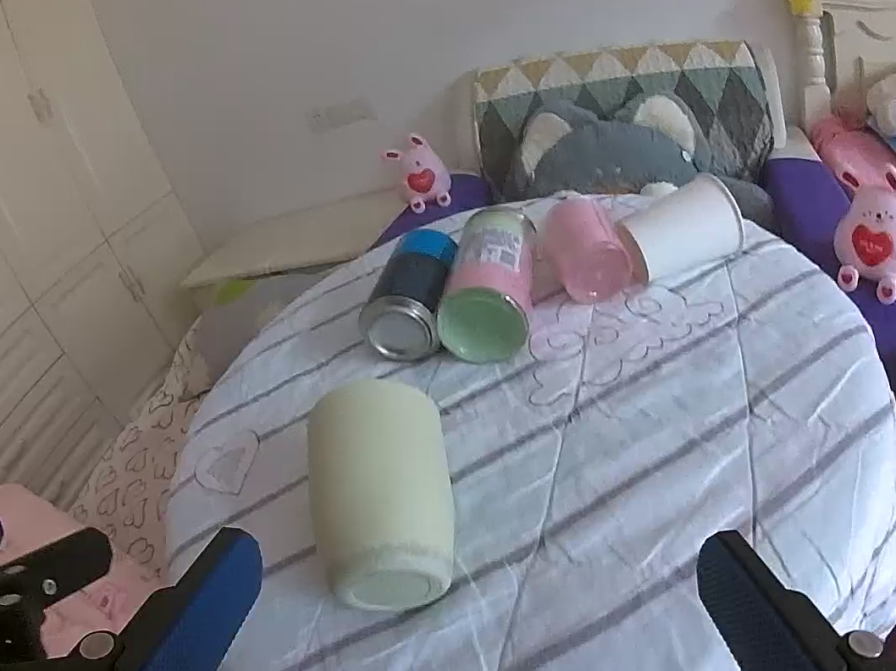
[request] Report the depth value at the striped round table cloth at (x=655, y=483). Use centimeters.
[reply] 26.1 cm from the camera.
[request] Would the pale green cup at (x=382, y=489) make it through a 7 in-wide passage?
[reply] Yes
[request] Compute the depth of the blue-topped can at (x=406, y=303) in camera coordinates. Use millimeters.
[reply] It's roughly 377 mm from the lens.
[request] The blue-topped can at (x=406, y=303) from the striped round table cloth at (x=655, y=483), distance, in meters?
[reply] Straight line: 0.217 m.
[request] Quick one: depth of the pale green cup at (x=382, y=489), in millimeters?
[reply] About 233 mm.
